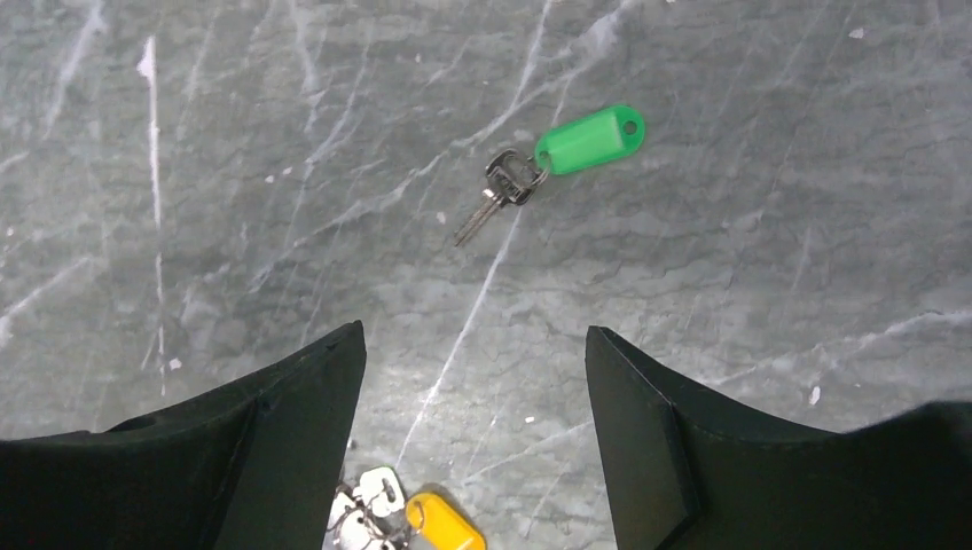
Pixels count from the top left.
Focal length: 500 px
the green tag_width (centimetres): 2.1
longest side of the green tag (centimetres): 4.9
